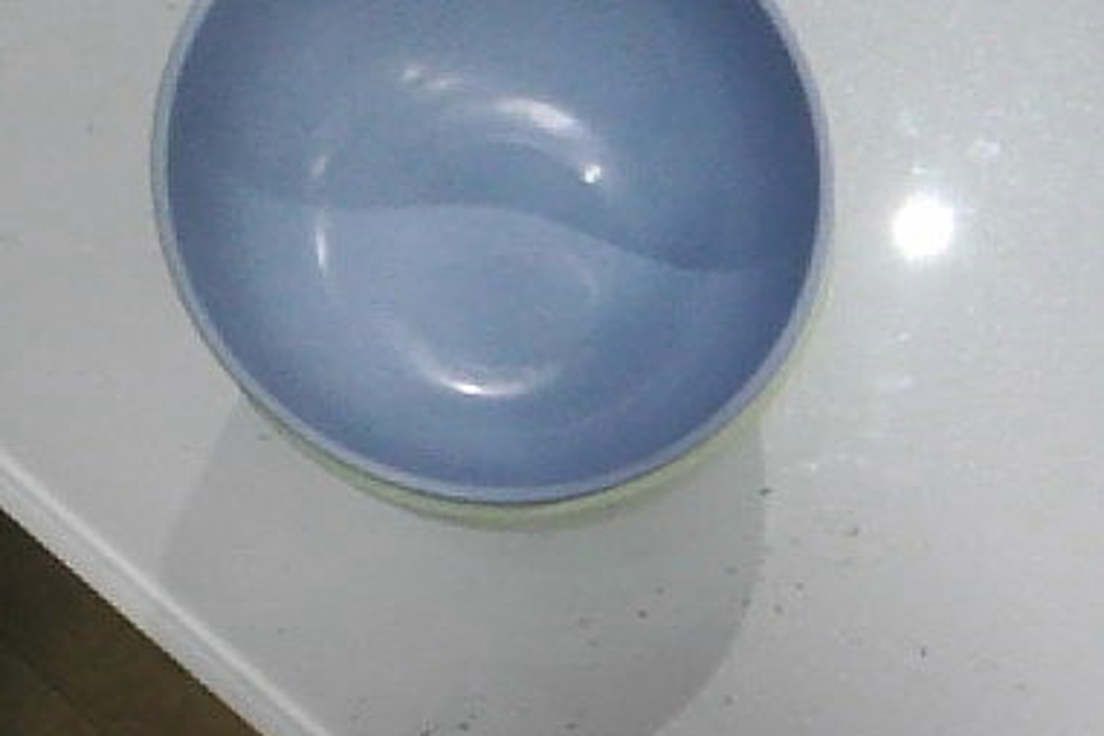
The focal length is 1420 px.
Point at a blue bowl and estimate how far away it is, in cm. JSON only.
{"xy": [488, 131], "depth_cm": 34.3}
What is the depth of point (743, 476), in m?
0.346
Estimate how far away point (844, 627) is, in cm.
33.4
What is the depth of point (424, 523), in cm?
34.3
